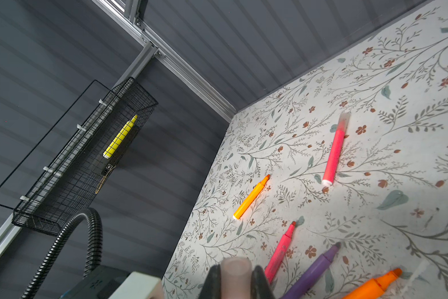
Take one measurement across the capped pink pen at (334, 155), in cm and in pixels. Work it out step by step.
Real size ≈ 13.6 cm
Edge pixels: (326, 186), (346, 112)
Size in the image = √((346 - 326)² + (186 - 112)²) = 77 px
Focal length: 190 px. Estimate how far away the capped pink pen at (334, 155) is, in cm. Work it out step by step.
Depth = focal length × real size / size in the image = 190 × 13.6 / 77 = 33.6 cm
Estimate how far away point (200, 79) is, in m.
0.76
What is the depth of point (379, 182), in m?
0.26
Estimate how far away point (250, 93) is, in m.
0.74
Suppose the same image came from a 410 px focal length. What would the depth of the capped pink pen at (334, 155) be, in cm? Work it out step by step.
Depth = focal length × real size / size in the image = 410 × 13.6 / 77 = 72.4 cm
